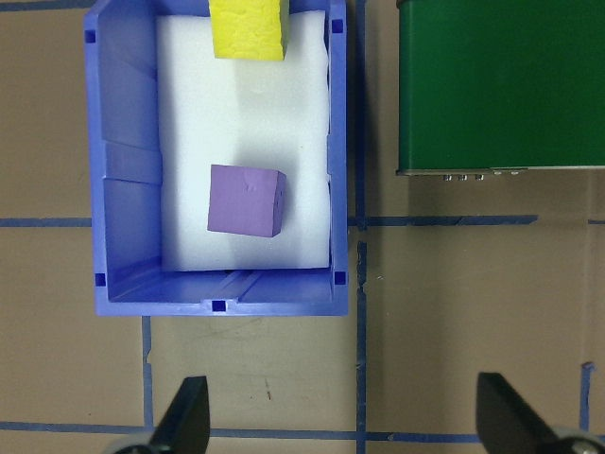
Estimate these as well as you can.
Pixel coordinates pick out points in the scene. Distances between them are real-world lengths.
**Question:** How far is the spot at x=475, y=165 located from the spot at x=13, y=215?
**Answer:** Looks like 0.490 m.

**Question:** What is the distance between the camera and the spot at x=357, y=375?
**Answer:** Roughly 0.475 m.

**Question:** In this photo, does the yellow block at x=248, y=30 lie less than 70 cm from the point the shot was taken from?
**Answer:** Yep.

